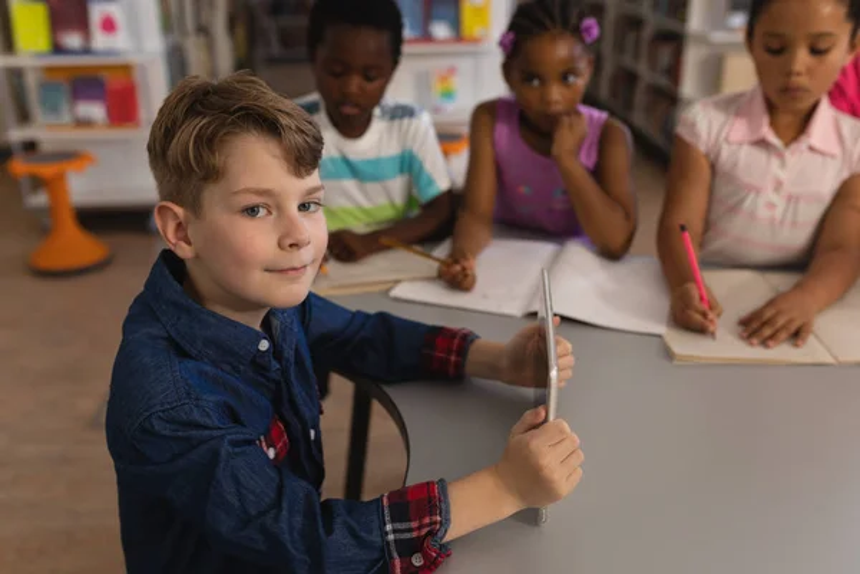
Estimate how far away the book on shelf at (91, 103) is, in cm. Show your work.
Endpoints: (89, 75), (89, 125)
Physical size ≈ 19.9 cm
Size in pixels = 125 - 75 = 50 px
Focal length ≈ 820 px
Distance from the camera = focal length × physical size / size in pixels = 820 × 19.9 / 50 = 326.4 cm
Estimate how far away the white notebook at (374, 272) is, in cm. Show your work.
Endpoints: (313, 285), (436, 264)
Physical size ≈ 18.9 cm
Size in pixels = √((436 - 313)² + (285 - 264)²) = 125 px
Distance from the camera = focal length × physical size / size in pixels = 820 × 18.9 / 125 = 124.0 cm
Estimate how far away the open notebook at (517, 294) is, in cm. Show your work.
Endpoints: (392, 288), (667, 325)
Physical size ≈ 39.4 cm
Size in pixels = √((667 - 392)² + (325 - 288)²) = 277 px
Distance from the camera = focal length × physical size / size in pixels = 820 × 39.4 / 277 = 116.6 cm
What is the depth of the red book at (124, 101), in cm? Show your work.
Endpoints: (120, 76), (124, 126)
Physical size ≈ 20.3 cm
Size in pixels = √((124 - 120)² + (126 - 76)²) = 50 px
Distance from the camera = focal length × physical size / size in pixels = 820 × 20.3 / 50 = 332.9 cm
